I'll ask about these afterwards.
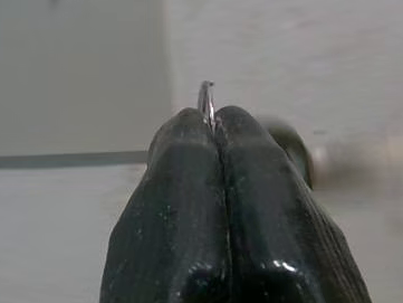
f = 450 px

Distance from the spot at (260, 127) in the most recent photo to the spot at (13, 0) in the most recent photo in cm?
26.3
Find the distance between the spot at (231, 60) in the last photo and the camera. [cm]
28.8
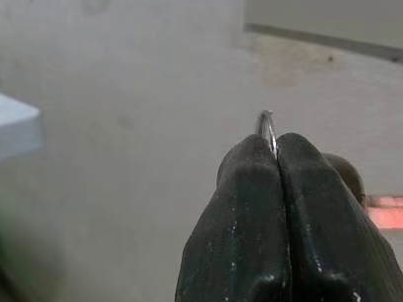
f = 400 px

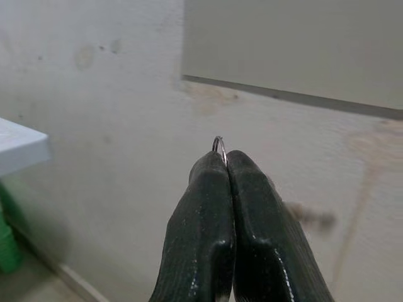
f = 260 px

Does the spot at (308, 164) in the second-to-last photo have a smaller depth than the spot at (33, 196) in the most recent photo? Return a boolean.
true
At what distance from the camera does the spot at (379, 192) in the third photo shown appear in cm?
28.0
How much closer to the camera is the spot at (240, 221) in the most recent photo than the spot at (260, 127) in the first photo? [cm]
2.6
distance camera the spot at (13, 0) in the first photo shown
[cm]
28.8
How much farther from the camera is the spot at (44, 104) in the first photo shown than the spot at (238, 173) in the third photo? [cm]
23.5
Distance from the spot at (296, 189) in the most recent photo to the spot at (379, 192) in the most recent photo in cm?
8.9
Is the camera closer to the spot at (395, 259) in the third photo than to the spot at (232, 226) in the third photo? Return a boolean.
false
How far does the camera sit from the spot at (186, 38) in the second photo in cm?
43.1
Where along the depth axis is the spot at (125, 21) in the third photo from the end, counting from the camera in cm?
28.5
